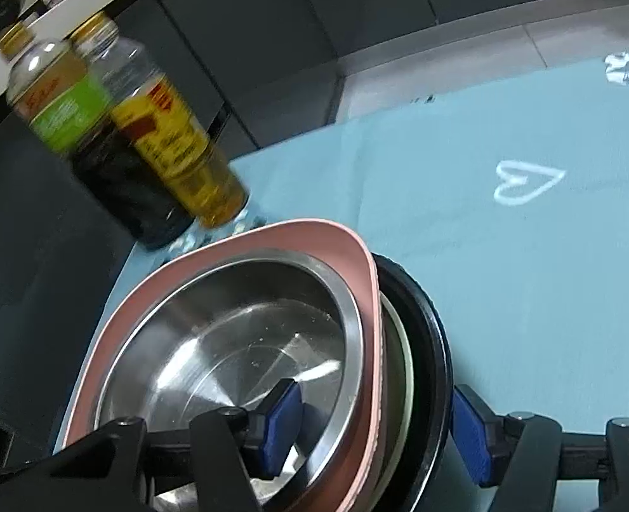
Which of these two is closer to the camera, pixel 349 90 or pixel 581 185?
pixel 581 185

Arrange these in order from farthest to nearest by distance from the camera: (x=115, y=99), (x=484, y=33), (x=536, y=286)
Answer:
(x=484, y=33), (x=115, y=99), (x=536, y=286)

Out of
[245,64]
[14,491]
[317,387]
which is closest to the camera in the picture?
[14,491]

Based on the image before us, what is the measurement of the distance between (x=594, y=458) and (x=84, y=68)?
1.447 ft

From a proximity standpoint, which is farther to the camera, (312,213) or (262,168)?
(262,168)

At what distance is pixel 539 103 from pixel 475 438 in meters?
0.32

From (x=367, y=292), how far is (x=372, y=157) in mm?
258

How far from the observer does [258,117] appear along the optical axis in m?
1.06

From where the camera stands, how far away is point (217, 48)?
0.95 metres

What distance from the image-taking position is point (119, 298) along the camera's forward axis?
44.5 cm

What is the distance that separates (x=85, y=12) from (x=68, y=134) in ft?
1.24

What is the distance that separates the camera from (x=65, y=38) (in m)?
0.57

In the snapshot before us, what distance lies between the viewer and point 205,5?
0.93 metres

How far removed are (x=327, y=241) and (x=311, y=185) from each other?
0.24 metres

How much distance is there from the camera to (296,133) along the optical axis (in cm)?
123.7

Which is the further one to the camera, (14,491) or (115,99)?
(115,99)

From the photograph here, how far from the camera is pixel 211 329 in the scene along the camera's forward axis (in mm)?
198

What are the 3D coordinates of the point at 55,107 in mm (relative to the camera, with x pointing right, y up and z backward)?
(-224, 127, -346)

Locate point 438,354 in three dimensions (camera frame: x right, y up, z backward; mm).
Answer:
(37, -30, -138)

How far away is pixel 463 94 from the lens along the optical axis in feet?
1.27

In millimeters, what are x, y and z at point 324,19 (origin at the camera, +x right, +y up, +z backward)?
(16, 851, -1555)

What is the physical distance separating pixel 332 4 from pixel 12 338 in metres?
1.49

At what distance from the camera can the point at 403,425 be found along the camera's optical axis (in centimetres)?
12.7
